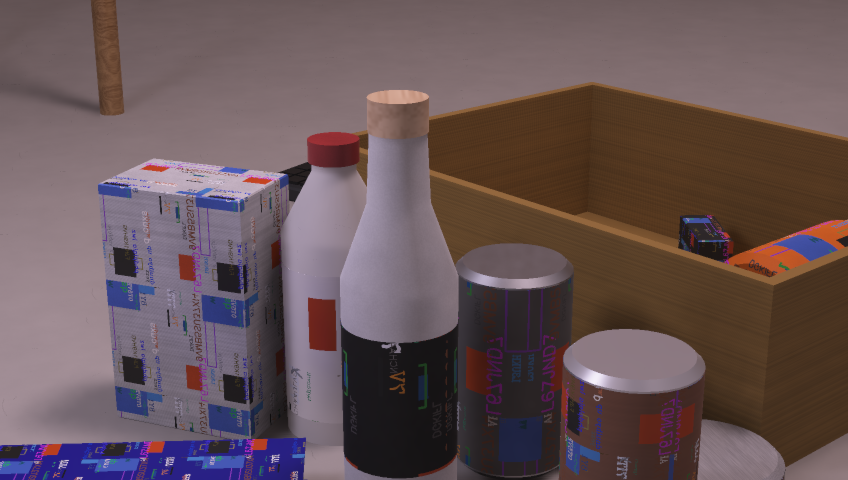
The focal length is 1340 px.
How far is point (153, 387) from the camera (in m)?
0.813
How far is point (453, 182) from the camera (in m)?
0.894
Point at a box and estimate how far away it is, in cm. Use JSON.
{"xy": [196, 295], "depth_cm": 78.0}
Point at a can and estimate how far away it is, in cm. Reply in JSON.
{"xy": [512, 358], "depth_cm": 72.8}
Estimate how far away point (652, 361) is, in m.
0.617
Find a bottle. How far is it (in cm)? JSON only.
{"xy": [399, 310], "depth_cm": 64.9}
